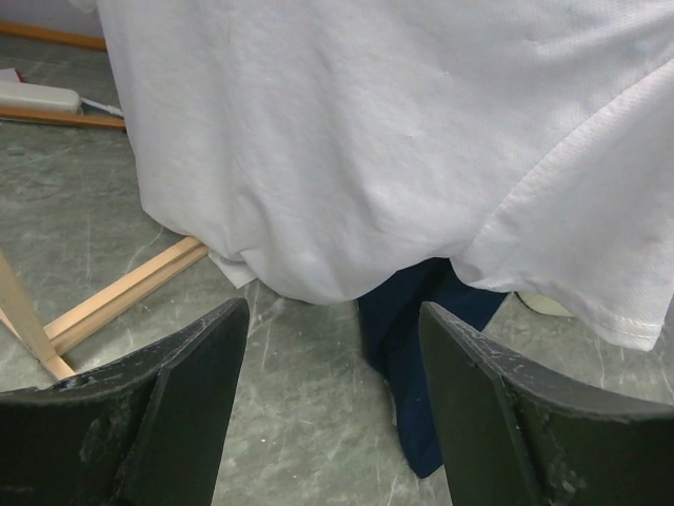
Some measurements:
The offset in depth of the point at column 303, row 349 relative to the point at column 237, row 354 is 32.5 cm.
The camera sees the point at column 642, row 90 at a depth of 16.5 cm.
Of the two, the point at column 284, row 158 and the point at column 559, row 366, the one nearest the camera is the point at column 284, row 158.
As far as I can tell, the point at column 122, row 322 is 41.2 cm from the camera.
From the lens, the point at column 477, row 389 is about 9.6 cm away.
